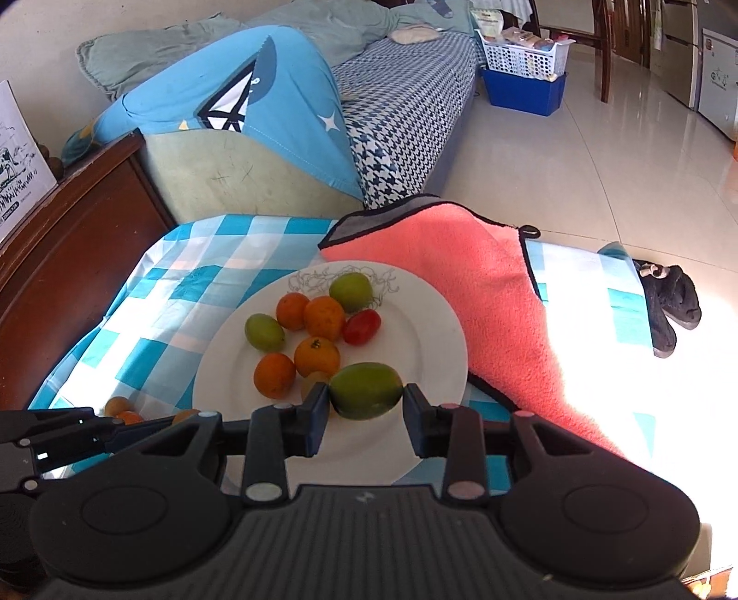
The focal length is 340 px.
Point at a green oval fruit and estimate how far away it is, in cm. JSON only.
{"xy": [265, 334], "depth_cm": 25.1}
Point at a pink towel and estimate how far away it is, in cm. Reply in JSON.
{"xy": [473, 259], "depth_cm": 25.6}
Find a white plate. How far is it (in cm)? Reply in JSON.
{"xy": [419, 338], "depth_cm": 24.0}
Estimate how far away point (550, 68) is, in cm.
103.5
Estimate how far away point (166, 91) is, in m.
0.307
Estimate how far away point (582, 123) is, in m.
1.164
